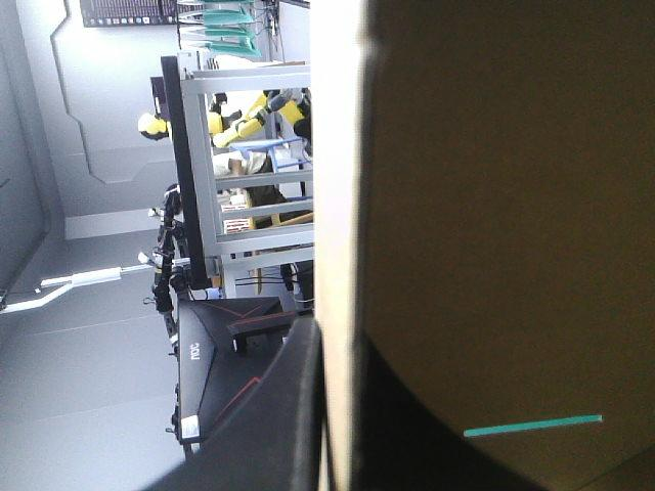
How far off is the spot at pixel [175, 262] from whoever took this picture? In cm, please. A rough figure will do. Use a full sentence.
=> From where the picture was taken, the spot at pixel [175, 262] is about 221 centimetres away.
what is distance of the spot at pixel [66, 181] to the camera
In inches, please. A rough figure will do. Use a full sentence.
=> The camera sees the spot at pixel [66, 181] at a depth of 206 inches.
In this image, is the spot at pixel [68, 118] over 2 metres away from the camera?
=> yep
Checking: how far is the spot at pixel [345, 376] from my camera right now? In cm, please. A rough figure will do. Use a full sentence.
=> The estimated depth of the spot at pixel [345, 376] from the camera is 9 centimetres.
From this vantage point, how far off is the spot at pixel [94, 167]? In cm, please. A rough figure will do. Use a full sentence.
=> Measured from the camera, the spot at pixel [94, 167] is 519 centimetres away.
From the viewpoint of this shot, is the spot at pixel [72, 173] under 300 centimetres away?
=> nope
